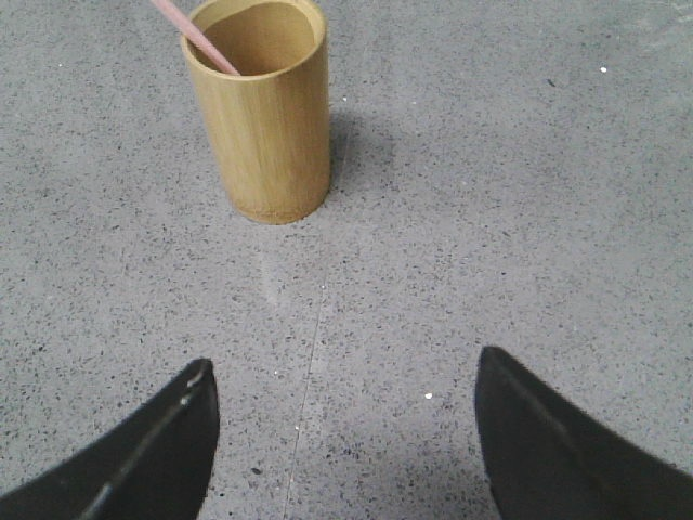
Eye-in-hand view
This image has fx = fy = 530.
Prompt: Gripper to the right of the yellow-brown bamboo cup near (265, 113)?
Response: Yes.

Prompt: Would a 30 cm forward shift leave the gripper's fingertips beyond the yellow-brown bamboo cup near (265, 113)?
Response: Yes.

Prompt: Left or right in the image: which way should the pale pink chopstick near (196, 37) be moved to line up with the gripper?
Response: Right.

